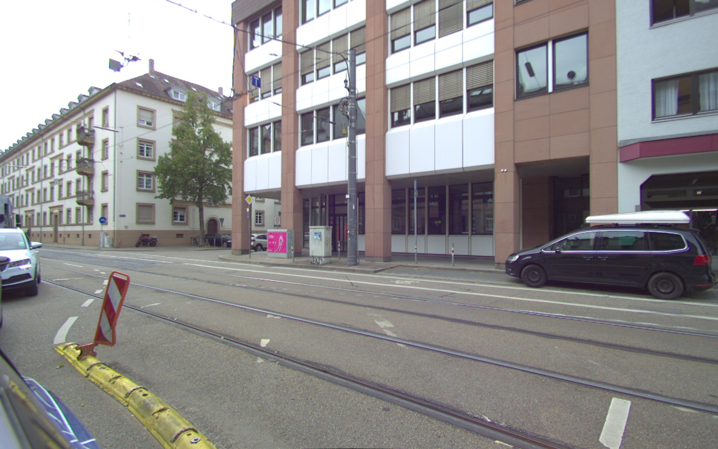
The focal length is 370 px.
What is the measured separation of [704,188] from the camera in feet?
43.3

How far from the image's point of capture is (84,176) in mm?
40505

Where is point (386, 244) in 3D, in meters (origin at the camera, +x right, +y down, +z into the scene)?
(1.51, 0.92, 16.90)

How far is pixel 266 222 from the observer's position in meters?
50.6

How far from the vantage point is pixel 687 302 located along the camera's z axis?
8.16 meters

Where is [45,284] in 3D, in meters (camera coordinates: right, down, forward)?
(-8.88, 1.71, 10.76)

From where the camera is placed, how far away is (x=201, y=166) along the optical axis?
33716 mm

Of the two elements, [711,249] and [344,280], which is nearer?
[711,249]

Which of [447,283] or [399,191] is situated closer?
[447,283]

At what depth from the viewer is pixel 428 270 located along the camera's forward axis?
14660 millimetres

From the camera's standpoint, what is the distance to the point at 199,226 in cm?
3699

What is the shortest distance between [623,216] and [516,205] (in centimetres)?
403

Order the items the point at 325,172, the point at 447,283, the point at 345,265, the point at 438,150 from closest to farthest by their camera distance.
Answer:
the point at 447,283 < the point at 438,150 < the point at 345,265 < the point at 325,172

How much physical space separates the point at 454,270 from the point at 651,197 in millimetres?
7817

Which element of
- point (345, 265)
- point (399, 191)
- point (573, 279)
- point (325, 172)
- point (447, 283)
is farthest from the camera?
point (399, 191)

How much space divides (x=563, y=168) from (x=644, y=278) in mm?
6273

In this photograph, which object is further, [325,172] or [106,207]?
[106,207]

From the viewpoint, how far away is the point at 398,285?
10.9m

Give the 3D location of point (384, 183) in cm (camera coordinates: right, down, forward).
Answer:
(139, -172, 1685)

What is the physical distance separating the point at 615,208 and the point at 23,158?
79.0 m

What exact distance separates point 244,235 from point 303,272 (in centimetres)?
1036

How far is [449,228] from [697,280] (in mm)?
11115

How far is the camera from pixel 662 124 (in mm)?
10811
